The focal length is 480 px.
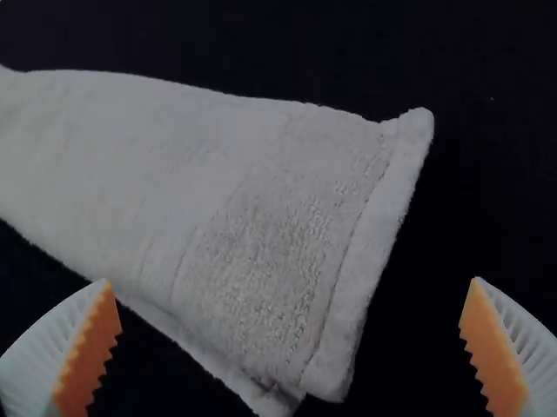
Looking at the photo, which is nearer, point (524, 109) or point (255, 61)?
point (524, 109)

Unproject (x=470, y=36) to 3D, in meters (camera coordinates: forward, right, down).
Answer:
(0.197, 0.088, -0.088)

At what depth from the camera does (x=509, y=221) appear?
0.525 feet

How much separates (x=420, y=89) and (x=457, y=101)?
0.059ft

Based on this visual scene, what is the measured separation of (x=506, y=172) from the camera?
168 millimetres

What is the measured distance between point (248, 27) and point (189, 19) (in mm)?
50

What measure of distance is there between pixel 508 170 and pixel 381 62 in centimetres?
8.0

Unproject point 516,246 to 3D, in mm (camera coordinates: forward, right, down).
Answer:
(155, 84, 10)

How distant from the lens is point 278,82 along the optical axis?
22.7 centimetres

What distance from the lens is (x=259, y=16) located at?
25.3cm

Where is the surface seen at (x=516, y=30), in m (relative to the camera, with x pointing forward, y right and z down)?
(0.188, 0.112, -0.091)

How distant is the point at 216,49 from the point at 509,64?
0.159 meters

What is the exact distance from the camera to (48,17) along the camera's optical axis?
14.39 inches

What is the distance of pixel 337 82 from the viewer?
0.214 m

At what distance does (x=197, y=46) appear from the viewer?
26.1cm

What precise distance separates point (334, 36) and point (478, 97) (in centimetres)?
8.2

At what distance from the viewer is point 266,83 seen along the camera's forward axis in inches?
9.04

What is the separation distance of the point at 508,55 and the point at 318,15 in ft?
0.344

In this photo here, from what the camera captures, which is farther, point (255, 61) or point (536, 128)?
point (255, 61)

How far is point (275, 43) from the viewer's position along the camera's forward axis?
0.785 feet
